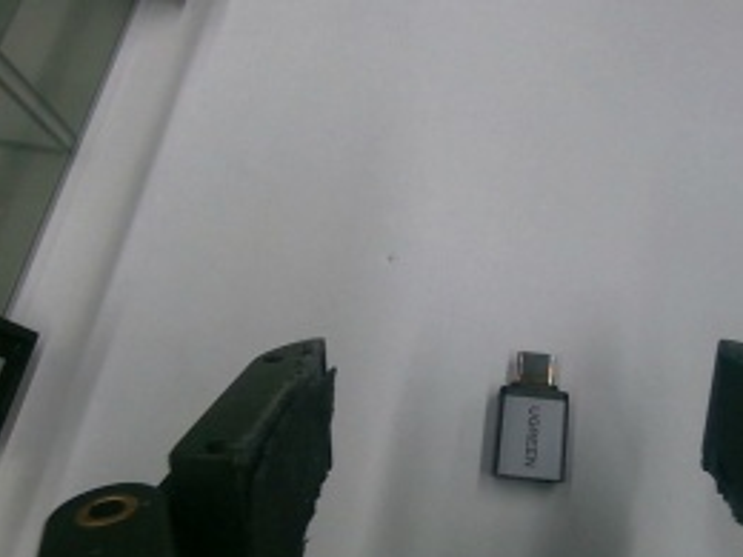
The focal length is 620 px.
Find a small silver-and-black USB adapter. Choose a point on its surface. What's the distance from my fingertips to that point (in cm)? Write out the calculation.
Where the fingertips would meet: pixel (518, 384), depth ~ 11.4 cm
Small silver-and-black USB adapter: pixel (530, 435), depth ~ 12.5 cm
Ahead = object depth - fingertip depth = 12.5 - 11.4 = 1.1 cm
Right of the fingertips ~ 0.3 cm
Down from the fingertips ~ 1.1 cm
Distance = sqrt(ahead**2 + right**2 + down**2) = sqrt(1.1**2 + 0.3**2 + 1.1**2) = 1.6 cm
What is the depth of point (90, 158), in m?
0.148
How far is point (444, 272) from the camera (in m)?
0.143
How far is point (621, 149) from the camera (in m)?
0.153
